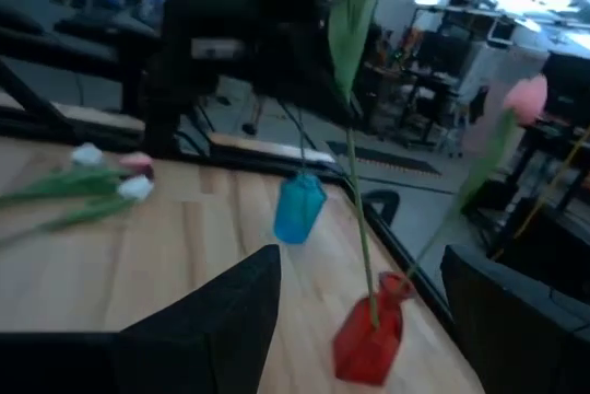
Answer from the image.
If the frame were rotated by one half-turn, where would the blue vase near (303, 196) sit relative to the pink tulip near (527, 97), left or right?
Right
Which is nearer to bumping into the top border of the picture: the pink tulip near (527, 97) or the blue vase near (303, 196)?
The pink tulip
If you crop this photo a little at a time from the top edge, which of the pink tulip near (527, 97) or the blue vase near (303, 196) gets cut off first?
The pink tulip
If a left-to-right scan line sweeps across the photo, does it pass the gripper after or before the blue vase near (303, 196)?
After
In a depth map from this camera where larger values mean farther, would the blue vase near (303, 196) have a smaller value than the pink tulip near (527, 97)?
No
